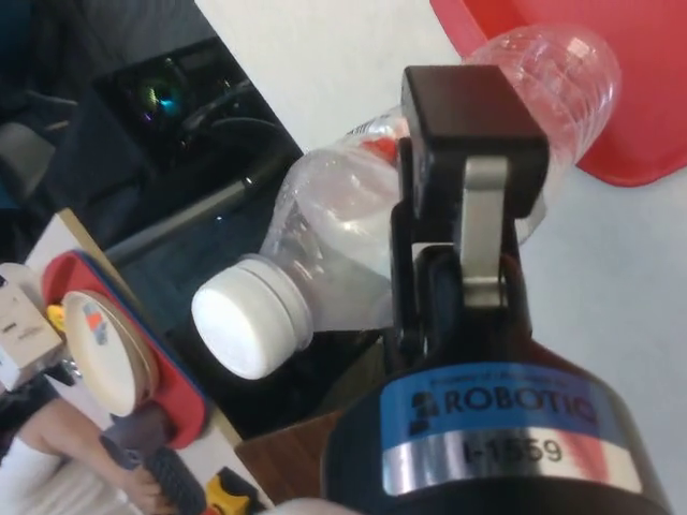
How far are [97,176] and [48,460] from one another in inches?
26.62

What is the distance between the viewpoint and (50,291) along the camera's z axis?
1.191 m

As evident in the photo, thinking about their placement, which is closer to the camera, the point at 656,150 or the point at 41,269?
the point at 656,150

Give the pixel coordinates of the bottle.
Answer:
[354, 248]

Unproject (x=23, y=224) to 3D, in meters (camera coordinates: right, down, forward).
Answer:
(-1.121, -0.153, 2.296)

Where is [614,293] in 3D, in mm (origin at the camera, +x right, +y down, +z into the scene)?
(193, 18, 471)

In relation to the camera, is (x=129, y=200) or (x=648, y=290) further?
(x=129, y=200)

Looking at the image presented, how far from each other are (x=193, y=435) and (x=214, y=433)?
1.60 inches

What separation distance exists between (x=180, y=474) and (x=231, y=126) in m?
0.735

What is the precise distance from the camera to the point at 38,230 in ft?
7.024

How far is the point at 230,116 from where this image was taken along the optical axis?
1.438m

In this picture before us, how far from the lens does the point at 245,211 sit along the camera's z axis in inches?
76.55

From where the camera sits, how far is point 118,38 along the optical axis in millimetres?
1992

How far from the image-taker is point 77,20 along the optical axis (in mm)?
2082

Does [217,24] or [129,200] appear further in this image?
[129,200]

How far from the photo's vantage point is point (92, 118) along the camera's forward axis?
1360 millimetres

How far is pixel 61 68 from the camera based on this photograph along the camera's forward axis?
2272 mm

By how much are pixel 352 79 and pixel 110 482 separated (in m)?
1.337
